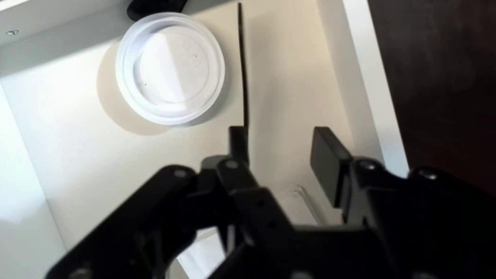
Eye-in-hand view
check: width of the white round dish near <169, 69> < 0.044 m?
nope
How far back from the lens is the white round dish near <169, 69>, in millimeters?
298
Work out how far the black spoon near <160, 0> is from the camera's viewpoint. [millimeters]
284
